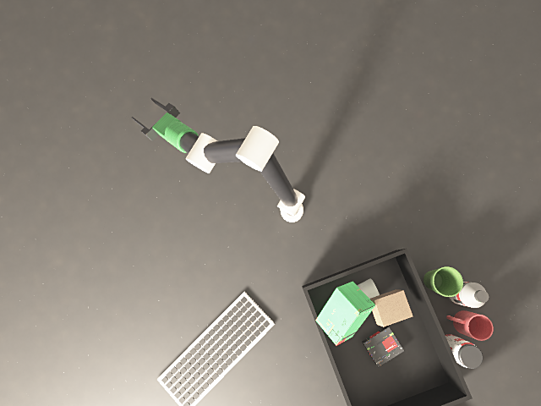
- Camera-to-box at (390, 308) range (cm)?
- Around 101.8 centimeters.
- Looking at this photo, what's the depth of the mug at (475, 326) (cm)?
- Around 111.0 centimeters.
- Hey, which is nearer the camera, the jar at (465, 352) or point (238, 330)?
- The jar at (465, 352).
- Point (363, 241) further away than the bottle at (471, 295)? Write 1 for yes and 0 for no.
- 1
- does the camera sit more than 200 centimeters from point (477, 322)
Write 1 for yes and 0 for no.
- 0
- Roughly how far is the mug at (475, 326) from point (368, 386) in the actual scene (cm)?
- Around 35.0 centimeters.
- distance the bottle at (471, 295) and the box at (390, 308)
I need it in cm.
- Around 20.6 centimeters.
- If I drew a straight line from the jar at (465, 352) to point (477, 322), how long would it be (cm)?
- Around 17.1 centimeters.
